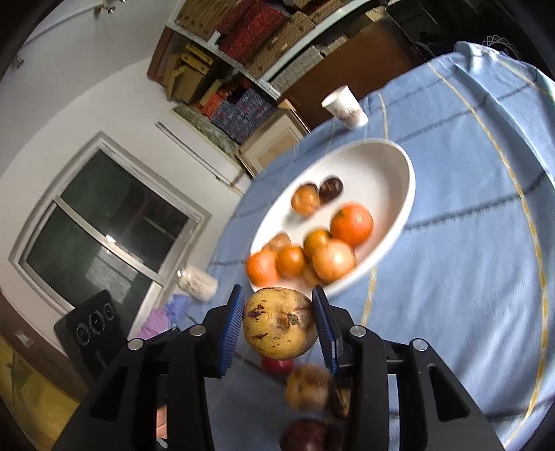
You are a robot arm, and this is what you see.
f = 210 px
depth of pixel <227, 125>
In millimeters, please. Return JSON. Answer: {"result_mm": 1594}
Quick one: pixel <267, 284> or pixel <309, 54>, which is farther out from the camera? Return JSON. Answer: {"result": "pixel <309, 54>"}
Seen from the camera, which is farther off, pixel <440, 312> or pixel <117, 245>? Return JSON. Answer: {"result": "pixel <117, 245>"}
